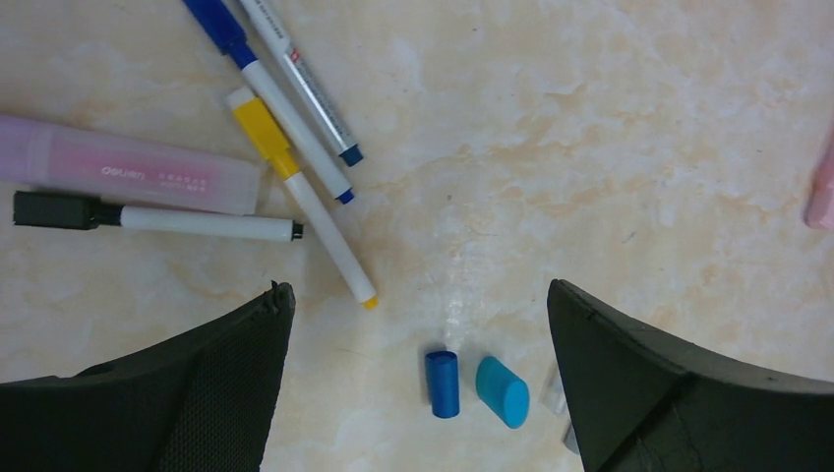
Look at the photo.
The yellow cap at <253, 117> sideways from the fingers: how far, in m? 0.072m left
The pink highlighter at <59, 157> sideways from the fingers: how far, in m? 0.135m left
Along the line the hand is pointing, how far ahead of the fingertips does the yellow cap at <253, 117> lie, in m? 0.072m
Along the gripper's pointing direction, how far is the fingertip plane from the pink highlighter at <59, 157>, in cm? 4.0cm
